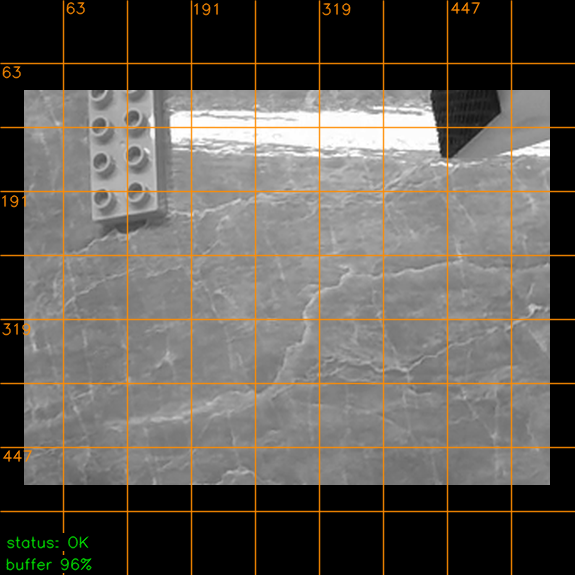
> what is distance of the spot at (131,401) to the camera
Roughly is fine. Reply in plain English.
The camera sees the spot at (131,401) at a depth of 27 cm.
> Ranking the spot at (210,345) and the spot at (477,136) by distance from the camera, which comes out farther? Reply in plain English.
Between the spot at (210,345) and the spot at (477,136), the one lying at greater depth is the spot at (210,345).
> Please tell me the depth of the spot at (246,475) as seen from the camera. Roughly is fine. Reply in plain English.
The spot at (246,475) is at a depth of 25 cm.
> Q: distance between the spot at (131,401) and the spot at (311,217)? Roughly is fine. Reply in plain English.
The direct distance between the spot at (131,401) and the spot at (311,217) works out to 11 cm.
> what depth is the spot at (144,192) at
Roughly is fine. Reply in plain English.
Along the camera's viewing axis, the spot at (144,192) is 27 cm out.
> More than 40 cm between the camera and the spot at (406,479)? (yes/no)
No.
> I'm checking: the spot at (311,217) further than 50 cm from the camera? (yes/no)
No.
